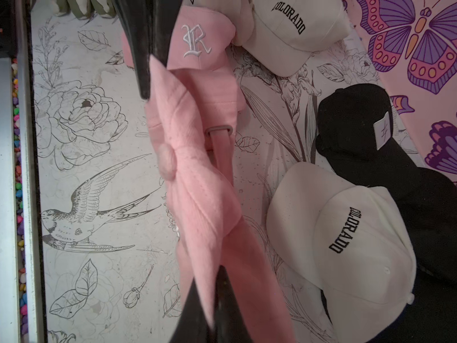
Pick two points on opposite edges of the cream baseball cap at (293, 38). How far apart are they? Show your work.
Physical span ≈ 19.3 cm
Edges: (248, 38), (343, 38)
Span in the image = 343 - 248 = 95 px
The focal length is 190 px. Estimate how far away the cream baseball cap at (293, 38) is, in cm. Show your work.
Distance = focal length × physical span / span in the image = 190 × 19.3 / 95 = 38.6 cm
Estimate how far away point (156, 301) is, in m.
0.260
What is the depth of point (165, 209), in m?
0.293
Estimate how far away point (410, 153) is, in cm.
41.4
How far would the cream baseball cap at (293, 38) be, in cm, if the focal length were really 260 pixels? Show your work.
Distance = focal length × physical span / span in the image = 260 × 19.3 / 95 = 52.8 cm
